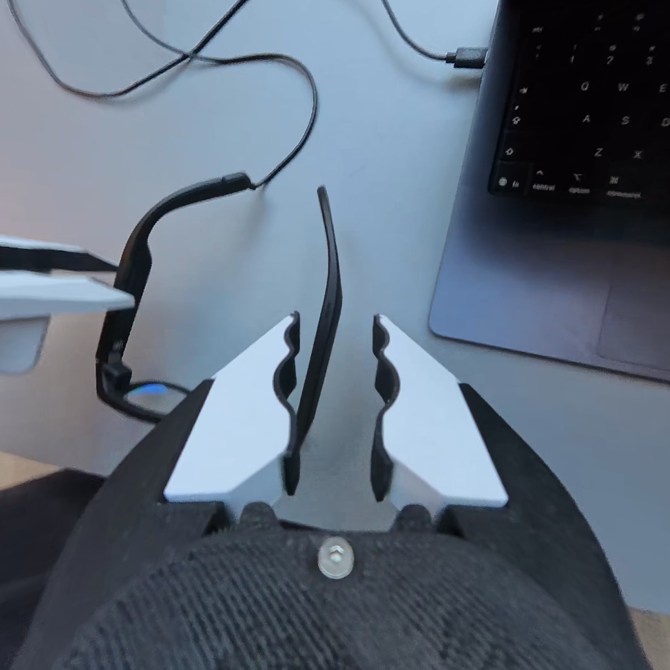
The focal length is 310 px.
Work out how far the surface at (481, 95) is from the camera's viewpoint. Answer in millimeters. 197 millimeters
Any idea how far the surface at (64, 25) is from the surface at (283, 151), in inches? 10.3 inches
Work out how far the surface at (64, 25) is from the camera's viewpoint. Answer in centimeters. 29.6 centimeters
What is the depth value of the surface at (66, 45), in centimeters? 29.4 centimeters
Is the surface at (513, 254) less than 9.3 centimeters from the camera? no
